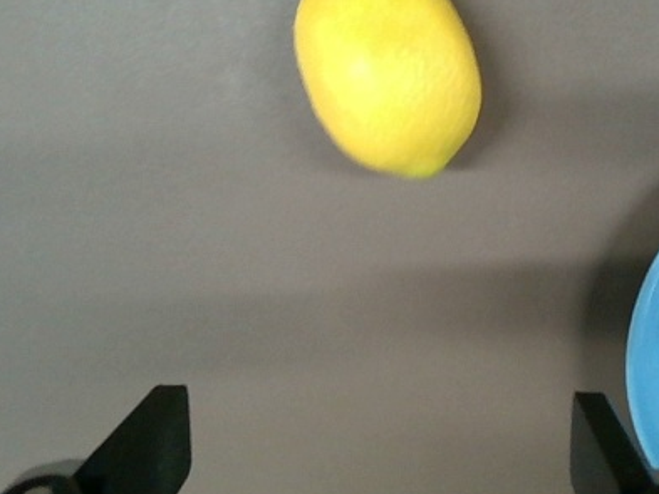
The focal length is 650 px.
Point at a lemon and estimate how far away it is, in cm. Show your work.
Location: (386, 57)
Endpoints: (296, 44), (481, 85)
Size in the image = sqrt((481 - 296)^2 + (85 - 44)^2) = 189 px
Physical size: about 6.7 cm
Distance = focal length * physical size / size in the image = 650 * 6.7 / 189 = 23.0 cm
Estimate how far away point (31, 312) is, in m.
0.313
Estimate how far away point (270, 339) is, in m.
0.305
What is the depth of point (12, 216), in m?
0.304
